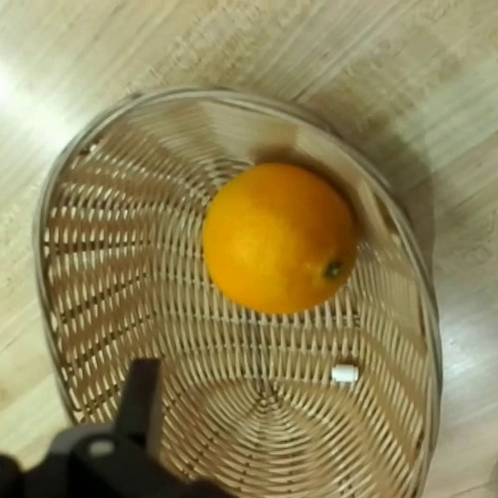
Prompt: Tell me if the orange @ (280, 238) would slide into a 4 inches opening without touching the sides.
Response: Yep.

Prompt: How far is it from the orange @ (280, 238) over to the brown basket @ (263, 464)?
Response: 6 inches.

